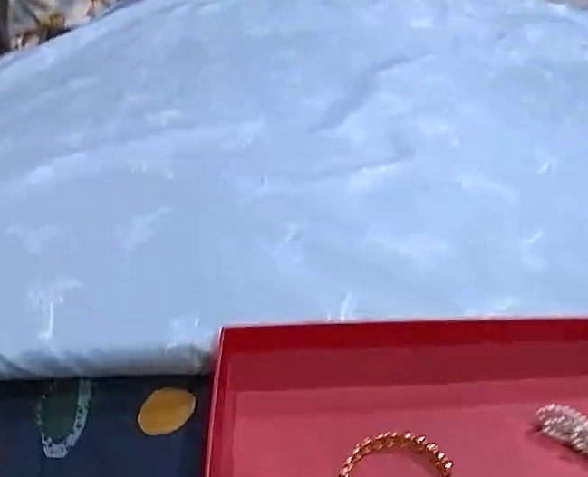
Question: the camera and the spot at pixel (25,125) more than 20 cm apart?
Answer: yes

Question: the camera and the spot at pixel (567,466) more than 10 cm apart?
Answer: yes

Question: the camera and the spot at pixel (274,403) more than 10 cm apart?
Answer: yes

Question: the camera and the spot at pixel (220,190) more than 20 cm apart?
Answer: yes

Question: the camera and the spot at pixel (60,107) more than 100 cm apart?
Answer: no

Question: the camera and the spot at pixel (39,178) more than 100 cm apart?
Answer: no

